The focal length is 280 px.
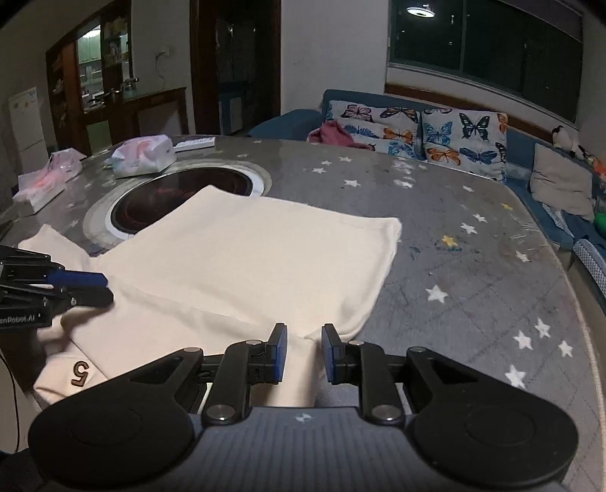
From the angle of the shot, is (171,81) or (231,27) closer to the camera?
(171,81)

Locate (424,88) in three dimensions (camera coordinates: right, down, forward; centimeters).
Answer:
(102.8, -147.4, 188.6)

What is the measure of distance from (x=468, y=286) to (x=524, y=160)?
2.003 m

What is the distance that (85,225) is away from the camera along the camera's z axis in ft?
1.138

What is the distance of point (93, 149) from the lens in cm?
276.6

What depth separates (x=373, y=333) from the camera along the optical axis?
0.213 meters

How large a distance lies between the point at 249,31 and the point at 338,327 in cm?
428.5

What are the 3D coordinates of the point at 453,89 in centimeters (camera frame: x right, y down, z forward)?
(128.8, -147.3, 181.0)

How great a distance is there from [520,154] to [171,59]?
10.102ft

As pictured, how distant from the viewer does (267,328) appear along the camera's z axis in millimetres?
207

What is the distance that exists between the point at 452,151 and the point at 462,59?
4.416 feet

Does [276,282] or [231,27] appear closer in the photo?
[276,282]

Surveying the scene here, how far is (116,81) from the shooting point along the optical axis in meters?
2.332

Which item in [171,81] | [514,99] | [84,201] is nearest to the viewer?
[84,201]

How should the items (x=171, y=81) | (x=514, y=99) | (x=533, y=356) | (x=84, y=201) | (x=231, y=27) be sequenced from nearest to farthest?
(x=533, y=356) < (x=84, y=201) < (x=514, y=99) < (x=171, y=81) < (x=231, y=27)

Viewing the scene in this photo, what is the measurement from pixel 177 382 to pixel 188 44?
9.383ft

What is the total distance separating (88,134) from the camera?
2611mm

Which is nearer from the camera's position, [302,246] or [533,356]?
[533,356]

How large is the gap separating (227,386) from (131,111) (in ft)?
8.173

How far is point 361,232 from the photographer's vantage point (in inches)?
12.10

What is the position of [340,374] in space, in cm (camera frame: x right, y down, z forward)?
(1.3, 3.9, 9.2)

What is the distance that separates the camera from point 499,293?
0.807 ft

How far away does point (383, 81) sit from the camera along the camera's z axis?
1682mm
